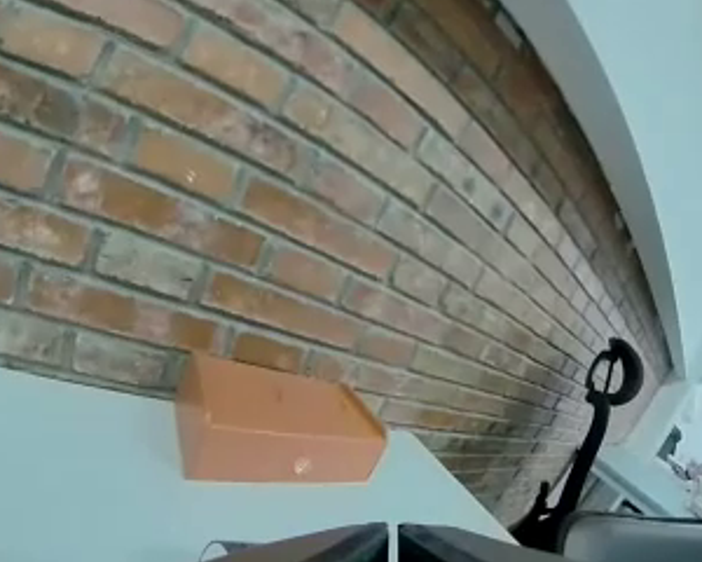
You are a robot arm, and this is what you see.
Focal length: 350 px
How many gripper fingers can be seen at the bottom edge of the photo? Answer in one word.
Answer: Two
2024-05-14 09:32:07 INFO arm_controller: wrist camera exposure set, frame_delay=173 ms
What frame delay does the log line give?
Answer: The log line gives a frame delay of 173 ms.
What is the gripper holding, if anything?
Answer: Nothing that can be seen
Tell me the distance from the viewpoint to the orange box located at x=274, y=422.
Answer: roughly 0.351 m
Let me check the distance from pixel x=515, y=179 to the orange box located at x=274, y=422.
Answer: roughly 0.543 m
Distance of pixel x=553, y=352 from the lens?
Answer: roughly 0.839 m
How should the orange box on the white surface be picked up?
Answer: Grip it gently across two opposite sides and lift it straight up, keeping clear of the brick wall.
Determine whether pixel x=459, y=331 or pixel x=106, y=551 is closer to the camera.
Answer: pixel x=106, y=551
